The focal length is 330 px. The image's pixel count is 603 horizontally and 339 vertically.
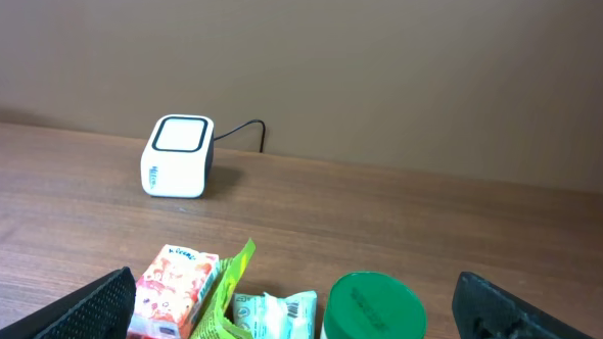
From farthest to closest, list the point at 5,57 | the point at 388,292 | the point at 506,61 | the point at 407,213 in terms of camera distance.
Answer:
the point at 5,57, the point at 506,61, the point at 407,213, the point at 388,292

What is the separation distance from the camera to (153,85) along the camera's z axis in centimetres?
60.9

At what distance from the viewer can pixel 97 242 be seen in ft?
1.228

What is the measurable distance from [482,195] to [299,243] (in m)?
0.344

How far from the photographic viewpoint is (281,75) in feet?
1.884

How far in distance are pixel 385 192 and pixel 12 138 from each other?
69.4 centimetres

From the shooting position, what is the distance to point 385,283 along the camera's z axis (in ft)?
0.777

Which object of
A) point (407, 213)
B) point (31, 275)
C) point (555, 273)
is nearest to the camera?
point (31, 275)

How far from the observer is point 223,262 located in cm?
29.6

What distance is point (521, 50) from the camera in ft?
1.696

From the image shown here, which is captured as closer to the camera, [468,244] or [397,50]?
[468,244]

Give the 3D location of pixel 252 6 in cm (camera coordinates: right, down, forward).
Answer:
(-7.9, -26.4, 52.9)

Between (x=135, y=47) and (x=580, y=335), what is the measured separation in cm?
67.2

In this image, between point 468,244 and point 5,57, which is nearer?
point 468,244

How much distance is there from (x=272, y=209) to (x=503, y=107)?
42.3 centimetres

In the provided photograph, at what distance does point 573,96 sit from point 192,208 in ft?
2.035

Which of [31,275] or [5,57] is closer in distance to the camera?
[31,275]

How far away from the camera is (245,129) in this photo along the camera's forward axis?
628 mm

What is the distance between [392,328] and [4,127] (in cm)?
81.6

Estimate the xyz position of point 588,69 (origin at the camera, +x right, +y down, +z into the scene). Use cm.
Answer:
(44.6, -15.5, 51.9)

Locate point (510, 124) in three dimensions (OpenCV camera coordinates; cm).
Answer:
(35.7, -7.8, 57.0)

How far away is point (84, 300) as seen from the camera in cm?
7.2

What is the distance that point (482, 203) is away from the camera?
1.750ft
